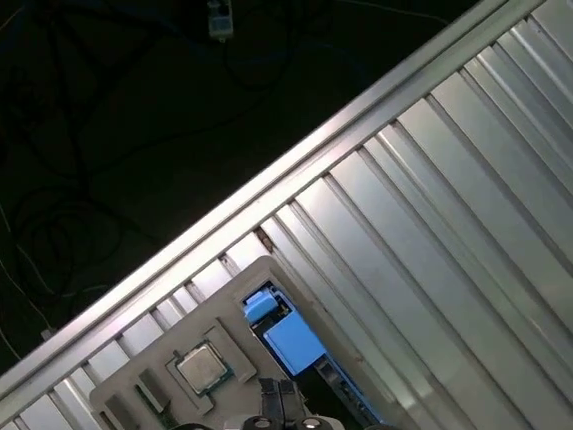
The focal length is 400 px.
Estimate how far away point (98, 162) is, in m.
1.21
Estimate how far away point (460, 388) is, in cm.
34.9
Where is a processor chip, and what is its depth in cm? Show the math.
Position in the image: (200, 367)
Edge pixels: (189, 352), (214, 384)
Size in pixels = sqrt((214 - 189)^2 + (384 - 352)^2) = 41 px
True size ≈ 3.5 cm
Depth = focal length * true size / size in pixels = 400 * 3.5 / 41 = 34.1 cm
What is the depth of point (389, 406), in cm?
34.9
